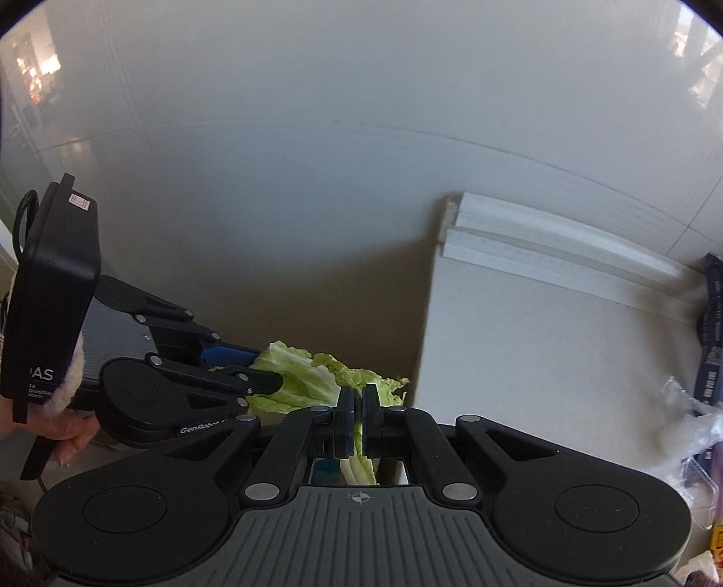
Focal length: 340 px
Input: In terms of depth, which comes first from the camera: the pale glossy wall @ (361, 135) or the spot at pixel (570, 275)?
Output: The pale glossy wall @ (361, 135)
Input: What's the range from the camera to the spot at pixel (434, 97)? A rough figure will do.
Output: 21 cm
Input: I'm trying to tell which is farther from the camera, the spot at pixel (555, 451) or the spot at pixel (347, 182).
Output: The spot at pixel (347, 182)
